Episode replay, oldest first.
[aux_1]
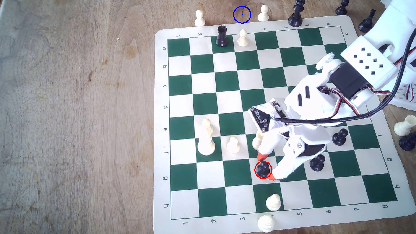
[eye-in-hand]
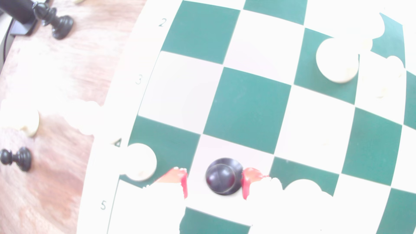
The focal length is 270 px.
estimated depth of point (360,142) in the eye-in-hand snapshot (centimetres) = 12.3
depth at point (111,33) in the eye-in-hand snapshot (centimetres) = 14.8
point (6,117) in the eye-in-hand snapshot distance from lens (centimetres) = 11.5
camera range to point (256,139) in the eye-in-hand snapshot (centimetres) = 12.9
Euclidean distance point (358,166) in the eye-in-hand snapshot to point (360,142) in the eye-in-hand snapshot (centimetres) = 1.3
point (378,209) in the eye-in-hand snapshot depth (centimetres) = 11.6
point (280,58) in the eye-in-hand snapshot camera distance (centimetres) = 13.4
